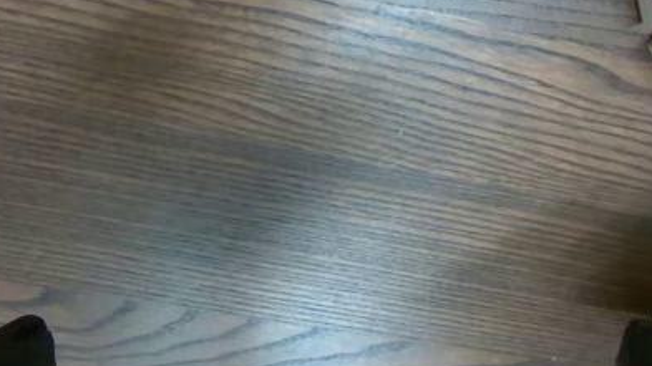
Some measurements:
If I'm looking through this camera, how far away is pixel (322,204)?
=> 25.7 centimetres
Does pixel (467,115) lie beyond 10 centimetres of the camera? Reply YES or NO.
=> YES
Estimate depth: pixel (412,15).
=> 23.0 centimetres
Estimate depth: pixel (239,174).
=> 25.0 centimetres
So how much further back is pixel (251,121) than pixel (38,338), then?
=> 15.1 centimetres
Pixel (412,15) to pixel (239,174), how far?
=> 10.5 centimetres
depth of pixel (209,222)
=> 25.7 centimetres
